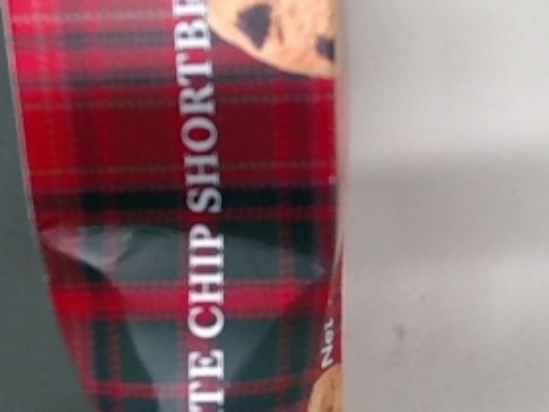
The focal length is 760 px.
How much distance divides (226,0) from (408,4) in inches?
5.09

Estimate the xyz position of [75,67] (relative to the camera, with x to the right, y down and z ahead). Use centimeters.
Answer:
(-2.1, -1.5, 8.2)

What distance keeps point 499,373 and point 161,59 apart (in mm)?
182

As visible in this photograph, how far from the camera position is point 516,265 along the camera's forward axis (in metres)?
0.219

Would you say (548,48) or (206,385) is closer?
(206,385)

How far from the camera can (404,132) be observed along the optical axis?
0.211 metres

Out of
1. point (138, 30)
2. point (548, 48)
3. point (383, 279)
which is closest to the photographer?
point (138, 30)

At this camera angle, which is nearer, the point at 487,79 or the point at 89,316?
the point at 89,316

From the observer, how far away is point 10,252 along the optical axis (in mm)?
238

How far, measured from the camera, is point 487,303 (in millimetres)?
224

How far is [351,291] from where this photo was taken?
0.745ft

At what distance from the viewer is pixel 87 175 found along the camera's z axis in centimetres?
8.4

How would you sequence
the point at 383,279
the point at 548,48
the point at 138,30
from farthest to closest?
the point at 383,279 → the point at 548,48 → the point at 138,30

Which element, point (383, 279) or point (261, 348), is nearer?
point (261, 348)

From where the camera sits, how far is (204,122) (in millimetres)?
83

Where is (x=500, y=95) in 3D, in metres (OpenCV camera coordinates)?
(0.061, -0.030, 0.205)

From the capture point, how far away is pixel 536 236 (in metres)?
0.216

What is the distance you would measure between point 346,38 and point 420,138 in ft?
0.112

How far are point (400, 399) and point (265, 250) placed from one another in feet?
0.548

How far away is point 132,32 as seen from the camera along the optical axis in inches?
3.21

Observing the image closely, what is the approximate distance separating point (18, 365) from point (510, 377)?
158 millimetres

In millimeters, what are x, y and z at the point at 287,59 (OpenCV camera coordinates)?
(1, -16, 82)

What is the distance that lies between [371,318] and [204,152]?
15.6cm
